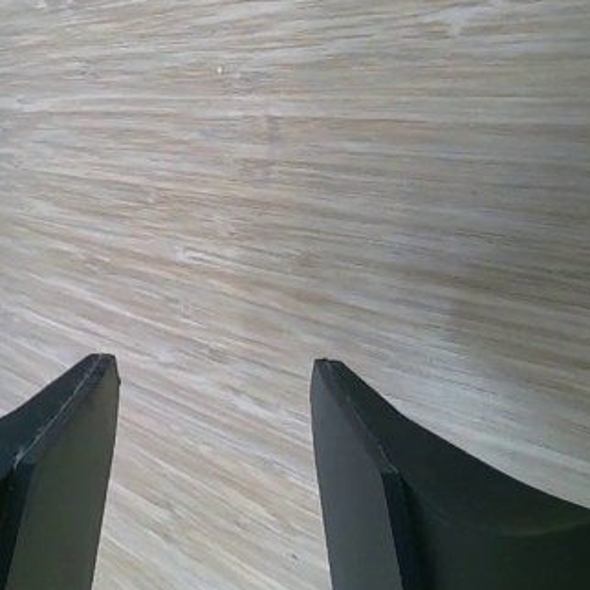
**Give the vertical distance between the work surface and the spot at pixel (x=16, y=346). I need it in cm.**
0.0 cm.

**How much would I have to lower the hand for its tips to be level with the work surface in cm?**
4.6 cm.

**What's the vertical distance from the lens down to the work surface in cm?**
14.2 cm.

